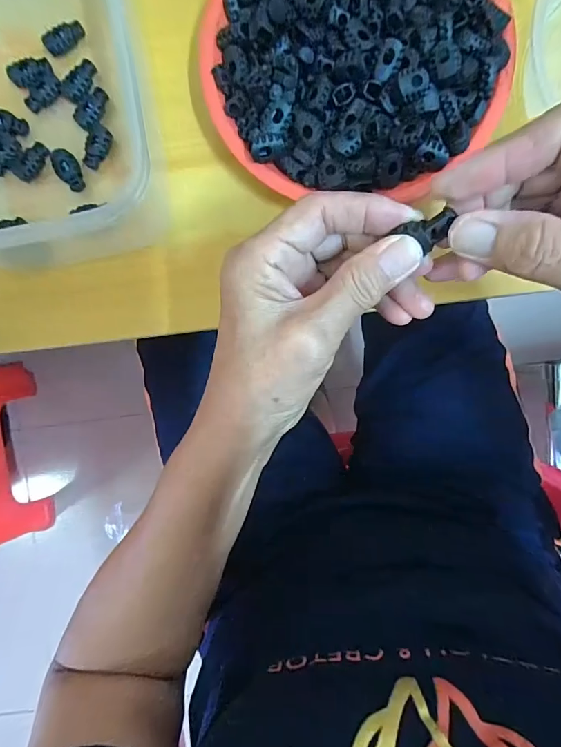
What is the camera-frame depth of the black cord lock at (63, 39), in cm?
27.7
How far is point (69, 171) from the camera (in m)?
0.279
